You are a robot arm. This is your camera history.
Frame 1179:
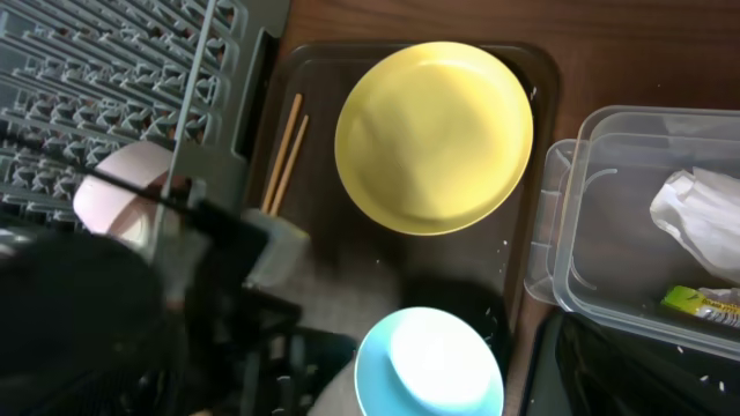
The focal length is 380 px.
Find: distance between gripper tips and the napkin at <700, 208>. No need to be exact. 0.30 metres
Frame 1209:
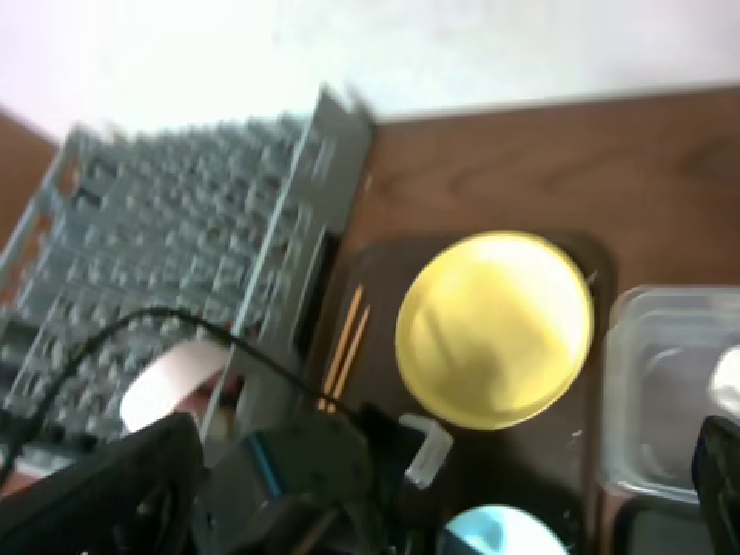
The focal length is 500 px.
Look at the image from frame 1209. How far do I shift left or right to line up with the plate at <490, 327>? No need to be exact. 0.04 metres right
